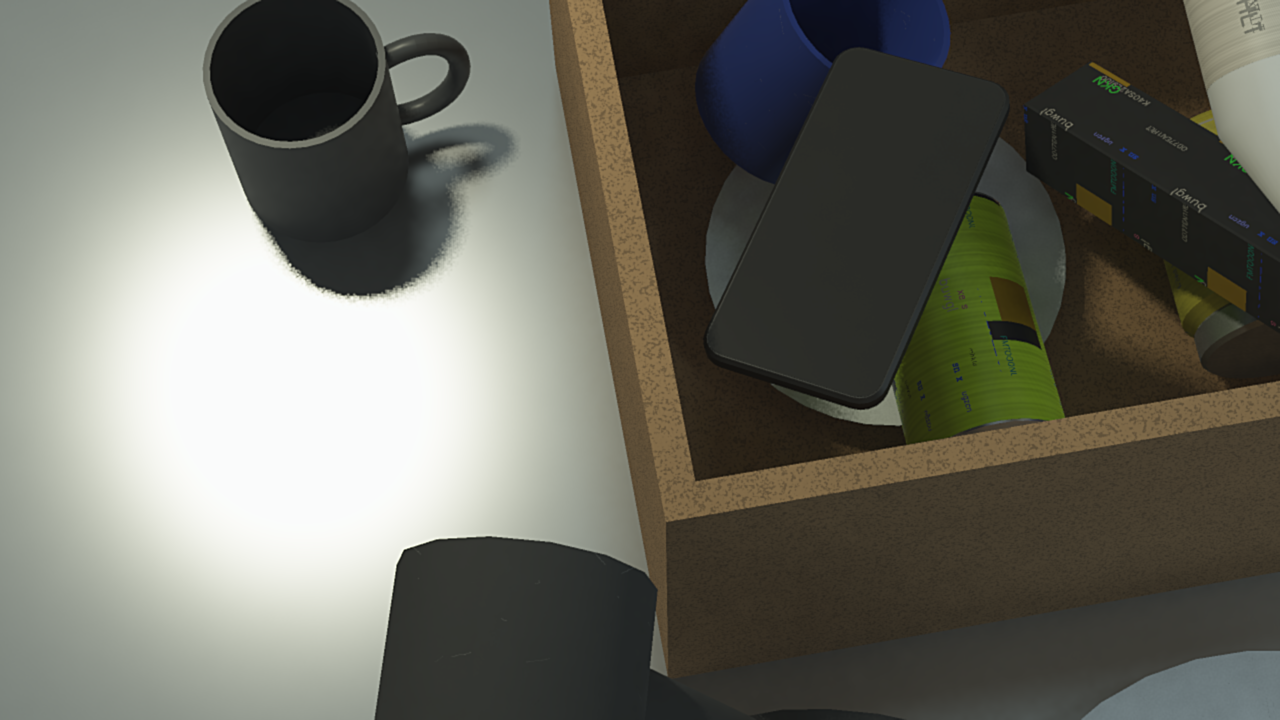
Estimate how far the mug at pixel (310, 95) lies from the phone at pixel (857, 228) in the physical scene.
roughly 32.8 cm
From where this photo was taken, how far away is point (319, 217)?
It's 108.8 cm away.
In this picture, how far from the camera is the mug at pixel (310, 95)?
Around 113.7 cm.
Which is the closer of the two, point (685, 269) or point (667, 613)?
Going with point (667, 613).
Checking: how far is the phone at pixel (857, 228) from my camera right now?
It's about 92.2 cm away.
Not the pixel distance, the real one: how far is point (685, 269) from point (386, 98)?
~15.8 cm
Point (780, 147) from point (1199, 599), distance?
About 26.7 cm, straight-line.
